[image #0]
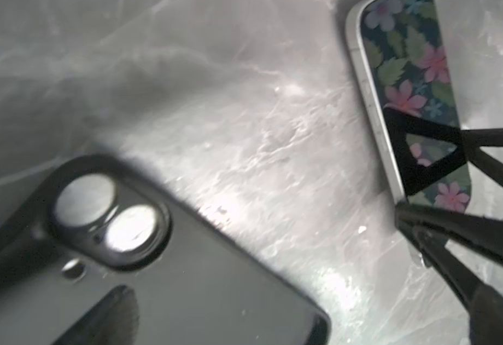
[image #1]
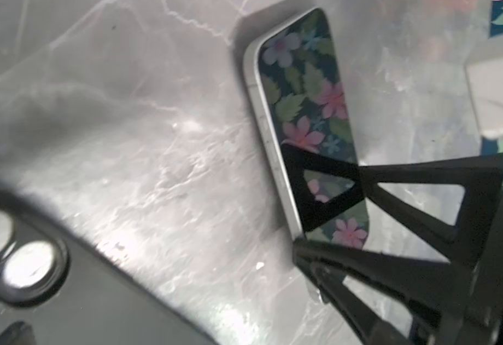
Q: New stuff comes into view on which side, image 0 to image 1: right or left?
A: Right
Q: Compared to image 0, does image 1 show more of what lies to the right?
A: Yes
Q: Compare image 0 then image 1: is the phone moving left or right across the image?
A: Left
